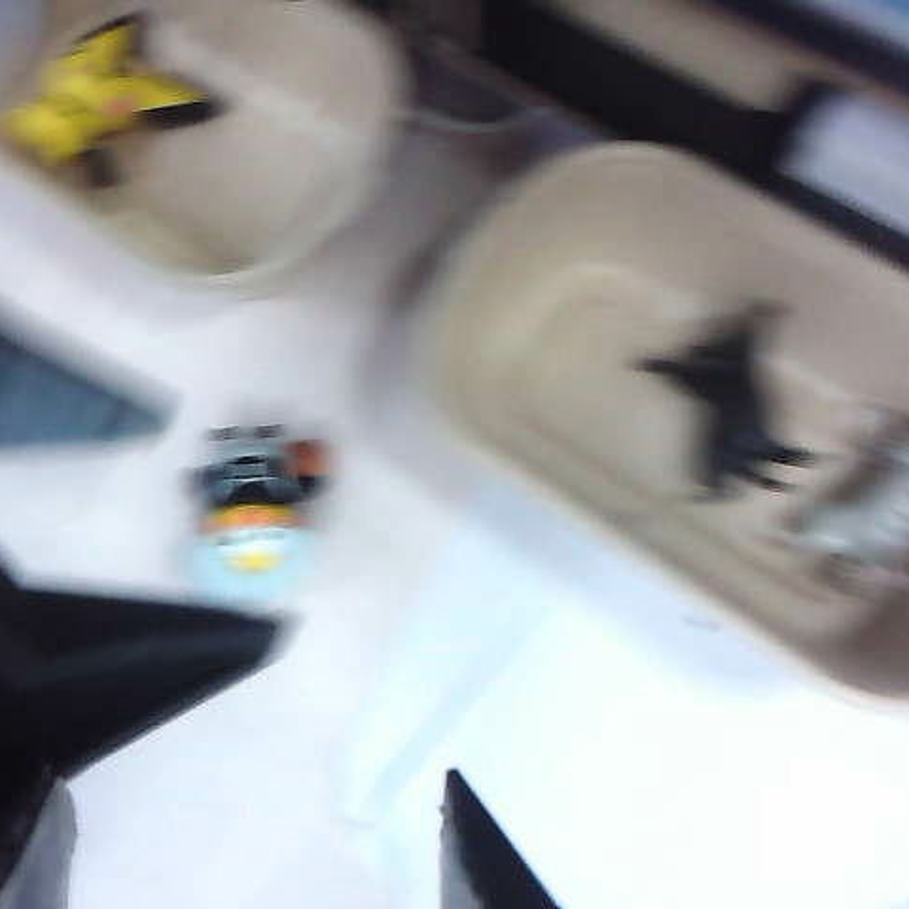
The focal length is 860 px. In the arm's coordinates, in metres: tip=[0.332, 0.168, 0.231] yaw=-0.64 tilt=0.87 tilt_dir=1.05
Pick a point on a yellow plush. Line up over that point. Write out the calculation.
Yellow plush: pixel (93, 105)
Spot straight below the gripper: (399, 750)
Offset right in the picture ≈ -0.122 m
Offset up in the picture ≈ 0.244 m
Picture right, in the arm's axes = (cos(yaw), sin(yaw)) = (cos(-0.64), sin(-0.64)) = (0.802, -0.597)
Picture up, in the arm's axes = (-sin(yaw), cos(yaw)) = (0.597, 0.802)
Move = offset right × picture right + offset up × picture up = -0.122 × (0.802, -0.597) + 0.244 × (0.597, 0.802) = (0.048, 0.269) m
Target = tip + move = (0.332, 0.168) + (0.048, 0.269) = (0.380, 0.437) m
Distance to move = √(0.048² + 0.269²) = 0.273 m
Lined up before the move (within 0.02 m)? 0.273 ≥ 0.02, so no
